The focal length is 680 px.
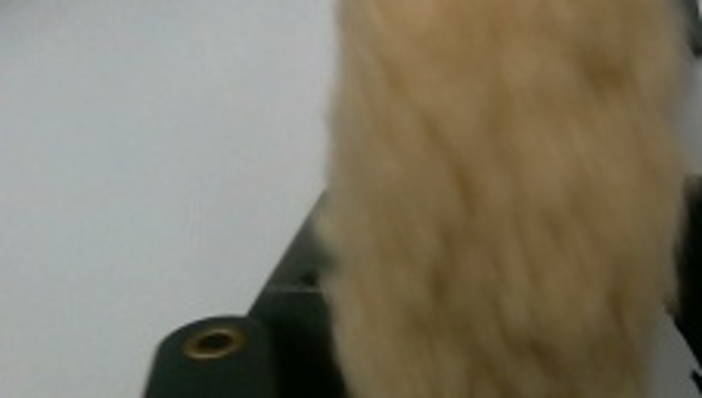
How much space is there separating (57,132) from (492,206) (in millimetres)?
189

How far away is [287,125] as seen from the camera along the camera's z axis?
205mm

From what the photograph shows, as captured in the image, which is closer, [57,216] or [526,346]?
[526,346]

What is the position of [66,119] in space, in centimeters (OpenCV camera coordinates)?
(-8.6, -2.4, 22.5)

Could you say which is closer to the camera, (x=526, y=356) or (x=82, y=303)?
(x=526, y=356)

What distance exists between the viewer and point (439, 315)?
6.8 cm

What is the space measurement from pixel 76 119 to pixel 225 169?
5.5cm

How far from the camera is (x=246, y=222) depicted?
0.634 feet

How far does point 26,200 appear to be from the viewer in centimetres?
21.4

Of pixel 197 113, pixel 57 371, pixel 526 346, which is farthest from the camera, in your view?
pixel 197 113

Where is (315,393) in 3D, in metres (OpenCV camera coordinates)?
(-0.004, 0.022, 0.079)

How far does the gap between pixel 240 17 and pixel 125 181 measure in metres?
0.064

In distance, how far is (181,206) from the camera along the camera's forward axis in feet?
0.658

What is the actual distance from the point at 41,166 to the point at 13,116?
23mm

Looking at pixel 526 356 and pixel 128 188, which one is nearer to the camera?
pixel 526 356

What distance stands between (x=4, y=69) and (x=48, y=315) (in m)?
0.091

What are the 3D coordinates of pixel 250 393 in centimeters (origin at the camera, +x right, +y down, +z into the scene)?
(-0.9, 1.8, 6.5)

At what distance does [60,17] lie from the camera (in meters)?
0.247

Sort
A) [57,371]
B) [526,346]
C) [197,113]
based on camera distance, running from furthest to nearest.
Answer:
[197,113] → [57,371] → [526,346]

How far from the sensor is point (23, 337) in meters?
0.194

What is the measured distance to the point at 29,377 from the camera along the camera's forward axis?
0.618 feet

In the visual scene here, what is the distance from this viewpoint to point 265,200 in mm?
195
